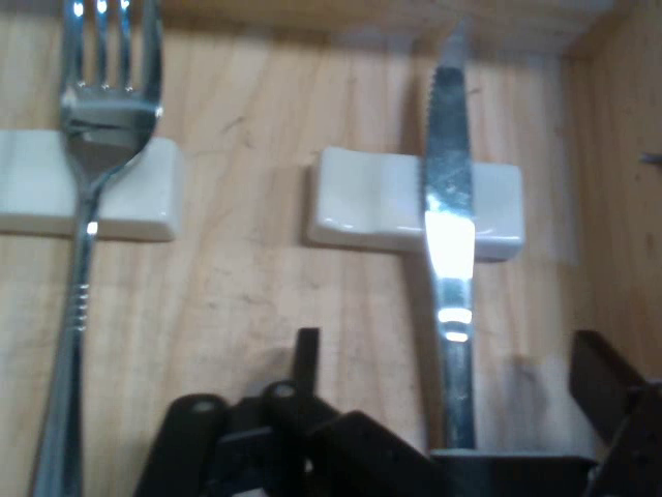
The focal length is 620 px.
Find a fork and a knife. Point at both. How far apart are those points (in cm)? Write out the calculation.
Fork: pixel (107, 121), depth ≈ 20.5 cm
Knife: pixel (447, 165), depth ≈ 22.0 cm
Difference across the image ≈ 11.4 cm
Depth difference = 22.0 - 20.5 = 1.5 cm
Total distance = √(difference across the image² + depth difference²) = √(11.4² + 1.5²) = 11.5 cm
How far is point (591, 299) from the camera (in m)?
0.230
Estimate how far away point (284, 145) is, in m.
0.238
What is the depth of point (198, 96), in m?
0.240
